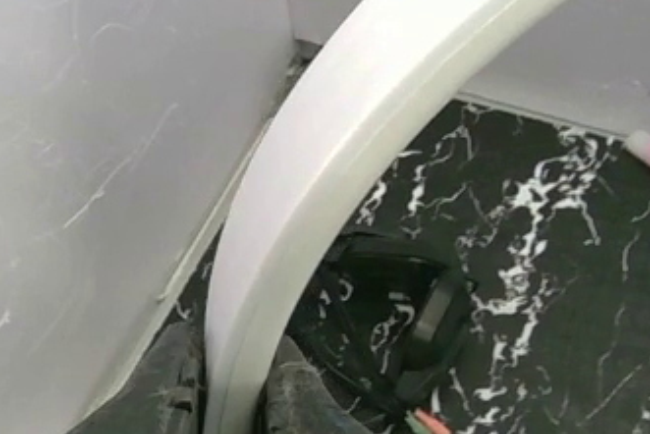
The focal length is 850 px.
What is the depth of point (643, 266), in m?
0.69
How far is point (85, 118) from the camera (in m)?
0.58
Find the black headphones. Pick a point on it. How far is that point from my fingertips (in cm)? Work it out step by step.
Where the fingertips would meet: pixel (232, 347), depth ≈ 14.9 cm
Black headphones: pixel (391, 268), depth ≈ 65.8 cm
Forward = object depth - fingertip depth = 65.8 - 14.9 = 50.9 cm
Right of the fingertips ≈ 11.5 cm
Down from the fingertips ≈ -0.1 cm
Distance = √(forward² + right² + down²) = √(50.9² + 11.5² + (-0.1)²) = 52.2 cm
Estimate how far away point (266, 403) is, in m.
0.11
